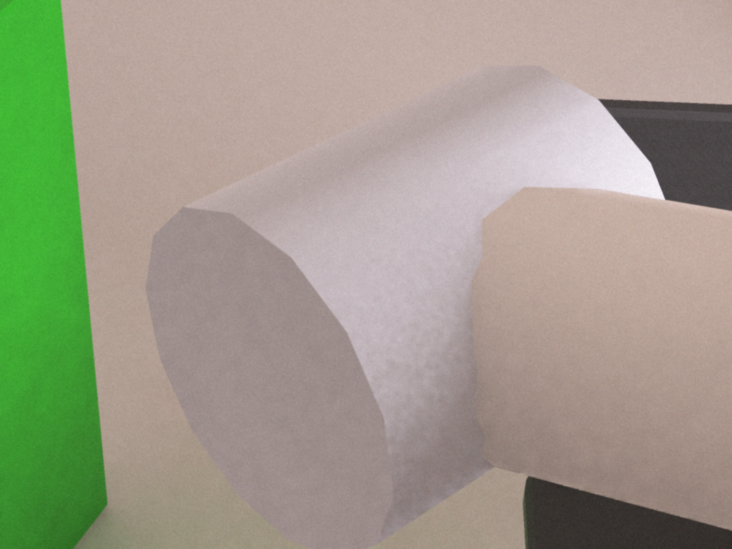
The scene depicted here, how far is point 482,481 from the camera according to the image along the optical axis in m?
2.163

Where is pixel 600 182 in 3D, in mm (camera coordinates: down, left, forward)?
(-25, -64, 458)

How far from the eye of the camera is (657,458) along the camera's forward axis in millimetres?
409

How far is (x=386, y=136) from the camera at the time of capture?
17.99 inches

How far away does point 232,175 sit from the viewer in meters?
2.678

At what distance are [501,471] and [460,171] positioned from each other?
176.4 centimetres

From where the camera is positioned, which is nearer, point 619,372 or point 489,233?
point 619,372

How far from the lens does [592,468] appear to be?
425 millimetres

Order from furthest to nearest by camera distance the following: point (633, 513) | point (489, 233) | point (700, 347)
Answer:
point (633, 513)
point (489, 233)
point (700, 347)

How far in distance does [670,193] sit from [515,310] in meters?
0.943

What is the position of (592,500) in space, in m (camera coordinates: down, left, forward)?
(0.203, -0.203, 1.507)

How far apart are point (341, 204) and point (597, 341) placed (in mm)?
74

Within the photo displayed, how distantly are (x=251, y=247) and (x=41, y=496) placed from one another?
1.561 m

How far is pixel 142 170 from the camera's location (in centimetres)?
268.1

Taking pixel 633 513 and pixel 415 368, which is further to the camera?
pixel 633 513

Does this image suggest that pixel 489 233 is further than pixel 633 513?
No

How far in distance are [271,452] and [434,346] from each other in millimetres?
68

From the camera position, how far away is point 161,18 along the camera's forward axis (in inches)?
120.41

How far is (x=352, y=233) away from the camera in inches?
16.62

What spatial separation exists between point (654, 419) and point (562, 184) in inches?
3.08

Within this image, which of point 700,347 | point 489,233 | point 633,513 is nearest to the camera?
point 700,347

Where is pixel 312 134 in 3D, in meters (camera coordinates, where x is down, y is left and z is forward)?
(-0.231, 0.089, 2.776)

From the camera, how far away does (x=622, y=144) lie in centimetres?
46.8
